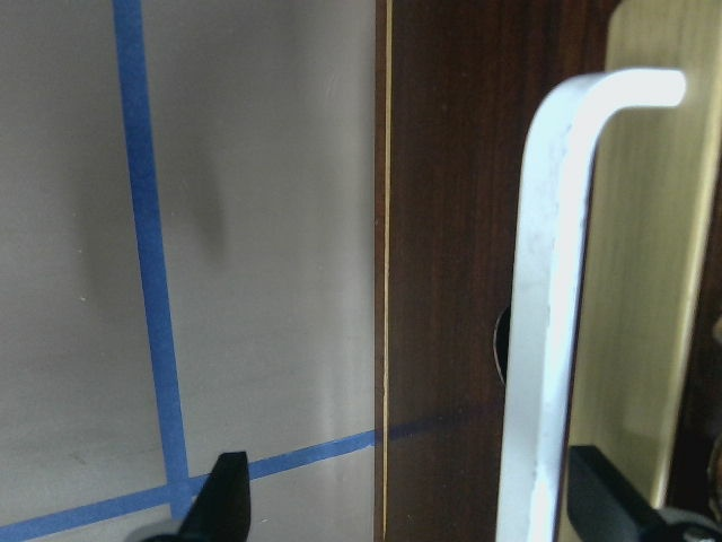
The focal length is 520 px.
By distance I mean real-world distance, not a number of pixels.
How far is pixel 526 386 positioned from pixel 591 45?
0.091 meters

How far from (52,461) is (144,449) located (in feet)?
0.122

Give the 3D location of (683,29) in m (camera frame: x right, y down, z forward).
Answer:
(0.065, -0.050, 0.106)

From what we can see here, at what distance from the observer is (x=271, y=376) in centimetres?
26.2

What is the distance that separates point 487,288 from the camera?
0.639 ft

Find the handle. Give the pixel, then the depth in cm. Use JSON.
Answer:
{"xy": [547, 317], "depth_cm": 11.4}

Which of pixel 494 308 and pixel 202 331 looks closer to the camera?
pixel 494 308

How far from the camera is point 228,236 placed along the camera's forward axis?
0.778ft

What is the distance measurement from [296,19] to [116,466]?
216 millimetres

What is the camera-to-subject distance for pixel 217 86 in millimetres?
221

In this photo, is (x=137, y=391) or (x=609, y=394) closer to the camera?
(x=609, y=394)

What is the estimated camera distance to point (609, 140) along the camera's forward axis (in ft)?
0.403

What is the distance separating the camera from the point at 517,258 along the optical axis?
12.0 centimetres

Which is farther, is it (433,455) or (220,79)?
(433,455)

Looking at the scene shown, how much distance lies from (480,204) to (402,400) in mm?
114

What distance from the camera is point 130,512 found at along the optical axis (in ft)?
0.807

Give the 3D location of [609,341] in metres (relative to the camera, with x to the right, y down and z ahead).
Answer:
(0.061, 0.017, 0.129)

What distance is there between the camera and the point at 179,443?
0.817 ft
